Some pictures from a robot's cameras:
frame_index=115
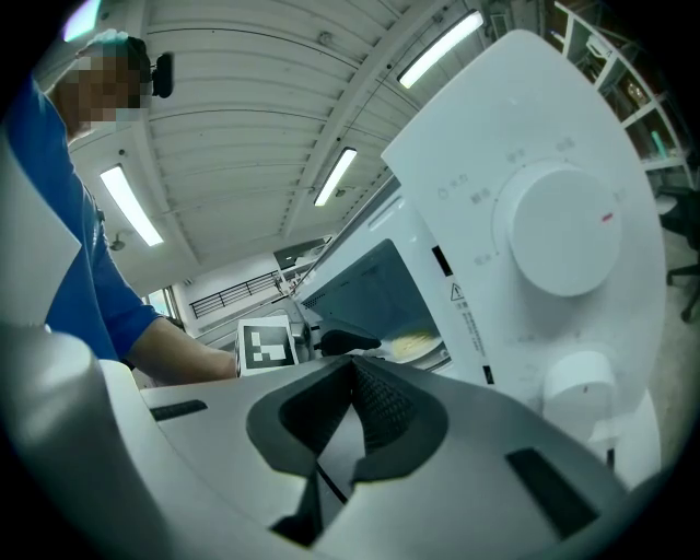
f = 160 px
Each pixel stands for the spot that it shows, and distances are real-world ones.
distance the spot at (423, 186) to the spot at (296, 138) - 235 cm.
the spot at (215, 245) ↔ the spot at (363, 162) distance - 316 cm.
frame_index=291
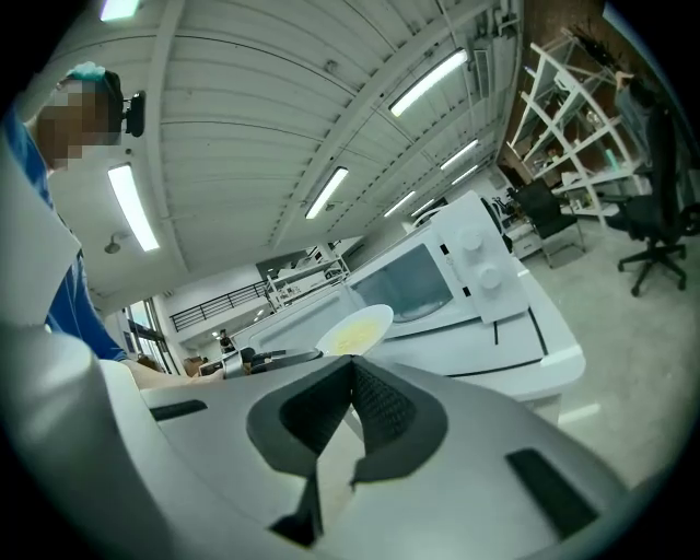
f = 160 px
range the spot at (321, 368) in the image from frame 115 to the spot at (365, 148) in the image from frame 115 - 306 cm.
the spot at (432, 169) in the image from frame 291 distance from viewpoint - 368 cm.
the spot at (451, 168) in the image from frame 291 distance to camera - 360 cm.
